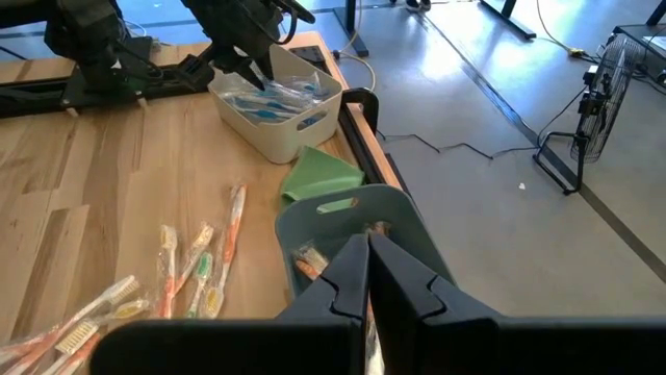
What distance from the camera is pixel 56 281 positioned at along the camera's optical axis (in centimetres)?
36.1

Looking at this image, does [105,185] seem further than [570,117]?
No

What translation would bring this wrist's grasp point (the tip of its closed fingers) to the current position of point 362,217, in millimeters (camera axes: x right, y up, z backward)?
(17, -16, -276)

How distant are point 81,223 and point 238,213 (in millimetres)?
192

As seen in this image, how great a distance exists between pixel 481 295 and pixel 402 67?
5.268ft

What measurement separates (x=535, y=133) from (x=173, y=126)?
6.257ft

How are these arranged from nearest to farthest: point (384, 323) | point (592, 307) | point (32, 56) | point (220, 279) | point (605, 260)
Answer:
1. point (384, 323)
2. point (220, 279)
3. point (32, 56)
4. point (592, 307)
5. point (605, 260)

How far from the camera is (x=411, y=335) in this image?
0.204 ft

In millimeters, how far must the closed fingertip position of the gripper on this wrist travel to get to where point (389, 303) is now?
34

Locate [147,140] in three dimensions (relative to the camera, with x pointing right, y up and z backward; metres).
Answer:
(-0.294, 0.072, -0.512)

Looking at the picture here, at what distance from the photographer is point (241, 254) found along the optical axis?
0.39m

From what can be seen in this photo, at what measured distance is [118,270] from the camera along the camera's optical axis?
0.37 m

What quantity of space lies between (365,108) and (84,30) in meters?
0.43

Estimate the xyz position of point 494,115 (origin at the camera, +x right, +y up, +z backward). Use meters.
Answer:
(0.914, 0.422, -1.963)

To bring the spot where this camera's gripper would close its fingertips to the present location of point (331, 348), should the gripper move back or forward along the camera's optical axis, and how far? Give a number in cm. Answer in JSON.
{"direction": "back", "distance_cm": 7.4}

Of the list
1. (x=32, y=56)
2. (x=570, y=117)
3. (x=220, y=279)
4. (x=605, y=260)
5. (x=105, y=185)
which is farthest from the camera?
(x=570, y=117)

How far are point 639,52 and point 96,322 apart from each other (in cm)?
317.0

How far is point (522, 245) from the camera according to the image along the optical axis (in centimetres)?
139.4

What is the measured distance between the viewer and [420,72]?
2.25 m

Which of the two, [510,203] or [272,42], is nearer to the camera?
[272,42]

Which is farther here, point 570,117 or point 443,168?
point 570,117

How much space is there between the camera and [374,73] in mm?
2228

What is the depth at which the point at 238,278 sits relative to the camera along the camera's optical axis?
37.3 cm

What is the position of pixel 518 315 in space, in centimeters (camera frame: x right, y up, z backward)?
(64.8, -46.1, -120.3)

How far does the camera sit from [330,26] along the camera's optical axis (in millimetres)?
2609

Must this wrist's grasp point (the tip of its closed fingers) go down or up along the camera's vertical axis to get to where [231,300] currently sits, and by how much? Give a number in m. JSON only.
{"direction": "down", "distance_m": 0.102}

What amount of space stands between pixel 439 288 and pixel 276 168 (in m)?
0.43
